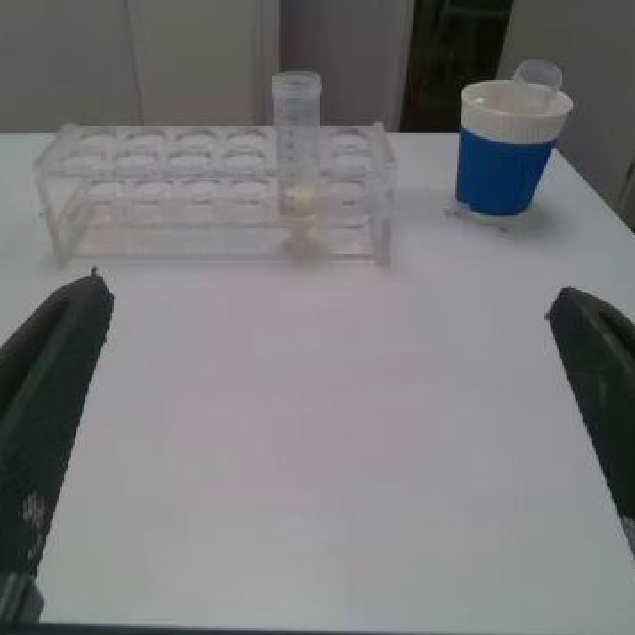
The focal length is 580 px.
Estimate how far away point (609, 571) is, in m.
0.237
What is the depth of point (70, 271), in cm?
41.0
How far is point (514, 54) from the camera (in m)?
1.426
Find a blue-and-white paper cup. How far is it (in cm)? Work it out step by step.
Location: (506, 139)
Endpoints: (461, 140), (546, 159)
Span in the image = √((546 − 461)² + (159 − 140)²) = 87 px
Physical span ≈ 6.2 cm
Distance = focal length × physical span / span in the image = 580 × 6.2 / 87 = 41.3 cm
